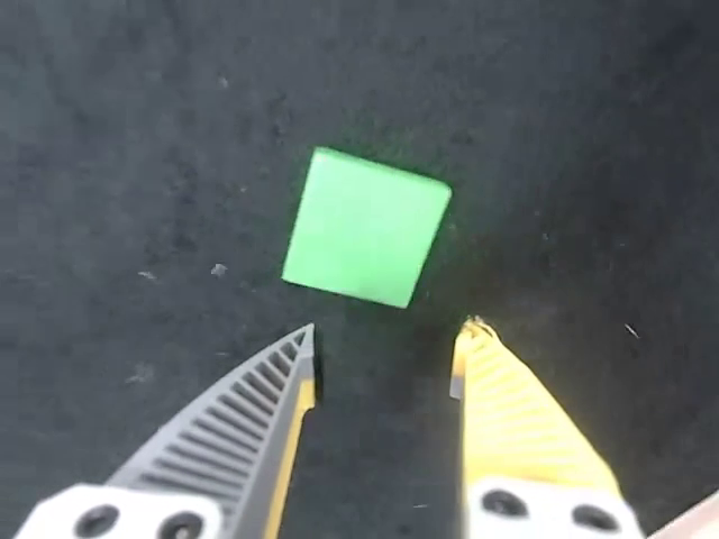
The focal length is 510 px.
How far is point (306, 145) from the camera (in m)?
0.129
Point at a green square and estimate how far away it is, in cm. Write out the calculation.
Position in the image: (367, 228)
Endpoints: (296, 212), (430, 247)
Span in the image = √((430 − 296)² + (247 − 212)²) = 138 px
Physical span ≈ 3.5 cm
Distance from the camera = focal length × physical span / span in the image = 510 × 3.5 / 138 = 12.9 cm
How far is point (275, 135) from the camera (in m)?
0.128
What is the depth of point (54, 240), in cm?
13.9
